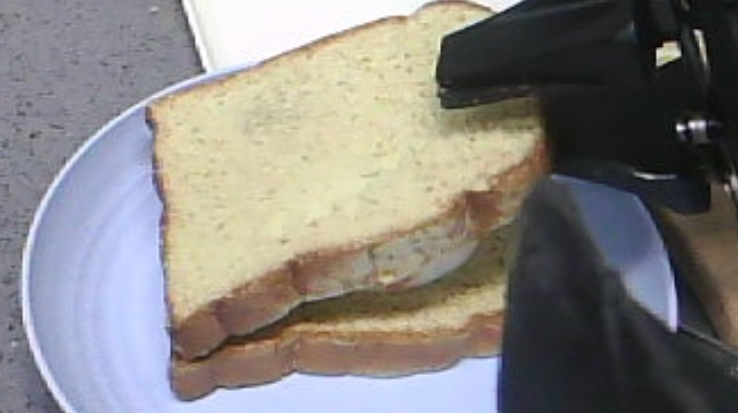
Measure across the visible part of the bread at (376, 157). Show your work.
True size ≈ 13.0 cm
Edges: (161, 231), (535, 104)
Size in pixels = √((535 - 161)² + (231 - 104)²) = 395 px
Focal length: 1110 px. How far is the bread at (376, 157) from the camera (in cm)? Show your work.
Depth = focal length · true size / size in pixels = 1110 · 13.0 / 395 = 36.5 cm
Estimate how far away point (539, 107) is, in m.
0.357
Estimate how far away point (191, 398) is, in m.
0.368
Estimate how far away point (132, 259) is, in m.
0.415
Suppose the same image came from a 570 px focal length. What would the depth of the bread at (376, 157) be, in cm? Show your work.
Depth = focal length · true size / size in pixels = 570 · 13.0 / 395 = 18.8 cm
